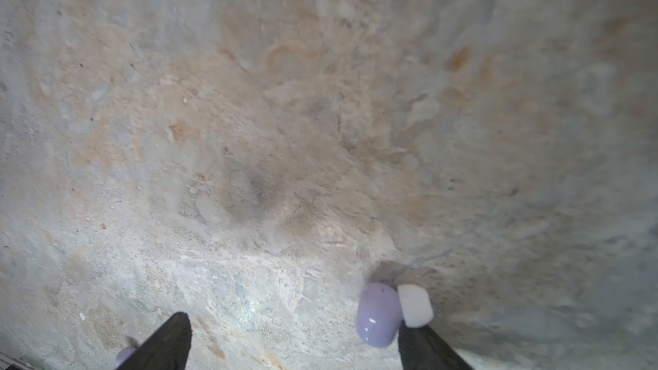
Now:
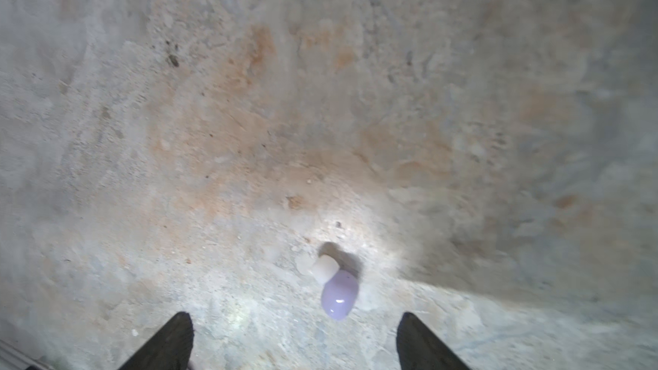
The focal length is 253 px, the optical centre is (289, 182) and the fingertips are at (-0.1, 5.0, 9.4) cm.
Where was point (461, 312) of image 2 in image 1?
[372, 236]
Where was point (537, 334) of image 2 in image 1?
[457, 250]
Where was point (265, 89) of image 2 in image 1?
out of view
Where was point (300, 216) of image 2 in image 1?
[187, 147]
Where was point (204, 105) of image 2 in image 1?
[65, 27]
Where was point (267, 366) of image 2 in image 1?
[202, 334]
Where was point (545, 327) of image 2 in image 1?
[463, 241]
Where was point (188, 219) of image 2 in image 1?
[90, 176]
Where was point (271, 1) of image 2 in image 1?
out of view
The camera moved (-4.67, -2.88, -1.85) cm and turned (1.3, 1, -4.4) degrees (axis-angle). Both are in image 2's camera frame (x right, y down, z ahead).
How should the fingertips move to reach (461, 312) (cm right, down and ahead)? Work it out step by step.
Same point in image 1: (372, 236)
Lens distortion: small
With the camera's turn undone = (372, 236) rotated by (-1.3, -1, 4.4) degrees = (363, 248)
Disparity in x = 363 - 461 = -98 px
Pixels from centre = 363 - 289 = 74 px
Depth = (focal length * move right - pixels from centre * move ahead) / disparity = (253 * (-4.67) - 74 * (-1.85)) / (-98) = (-1181.51 - (-136.9)) / (-98) = -1044.61 / (-98) = 10.7 cm
Right of the camera ≈ 7.3 cm
Down from the camera ≈ 5.1 cm
Offset = (right, down, depth) - fingertips = (7.3, 5.1, 10.7) - (-0.1, 5.0, 9.4) = (7.4, 0.1, 1.3) cm
Between the fingers? no
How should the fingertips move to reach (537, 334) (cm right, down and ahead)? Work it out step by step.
Same point in image 1: (457, 250)
Lens distortion: small
With the camera's turn undone = (457, 250) rotated by (-1.3, -1, 4.4) degrees = (446, 268)
Disparity in x = 446 - 537 = -91 px
Pixels from centre = 446 - 289 = 157 px
Depth = (focal length * move right - pixels from centre * move ahead) / disparity = (253 * (-4.67) - 157 * (-1.85)) / (-91) = (-1181.51 - (-290.45)) / (-91) = -891.06 / (-91) = 9.8 cm
Right of the camera ≈ 9.7 cm
Down from the camera ≈ 5.4 cm
Offset = (right, down, depth) - fingertips = (9.7, 5.4, 9.8) - (-0.1, 5.0, 9.4) = (9.8, 0.4, 0.4) cm
Between the fingers? no
